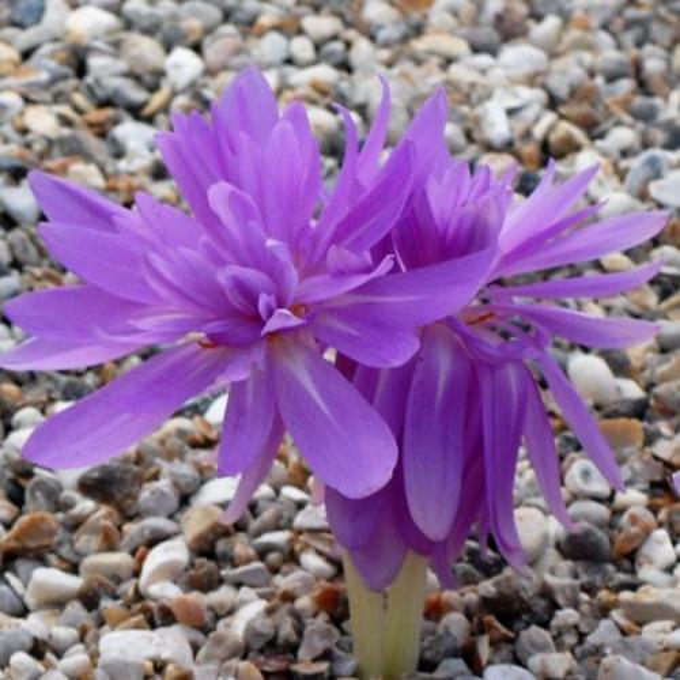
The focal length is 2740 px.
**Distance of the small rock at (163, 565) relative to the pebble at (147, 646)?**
About 1.6 inches.

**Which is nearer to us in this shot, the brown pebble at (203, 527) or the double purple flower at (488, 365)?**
The double purple flower.

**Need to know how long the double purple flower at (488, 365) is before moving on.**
About 4.0 inches.

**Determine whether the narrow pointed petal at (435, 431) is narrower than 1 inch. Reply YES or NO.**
YES.

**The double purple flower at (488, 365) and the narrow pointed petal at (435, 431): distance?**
About 0.8 inches.

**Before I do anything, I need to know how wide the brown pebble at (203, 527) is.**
About 0.5 inches.

